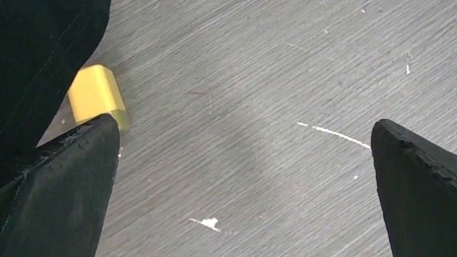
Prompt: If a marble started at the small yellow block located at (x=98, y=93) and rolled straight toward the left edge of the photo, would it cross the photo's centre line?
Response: no

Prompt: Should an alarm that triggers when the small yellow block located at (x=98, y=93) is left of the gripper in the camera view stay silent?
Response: no

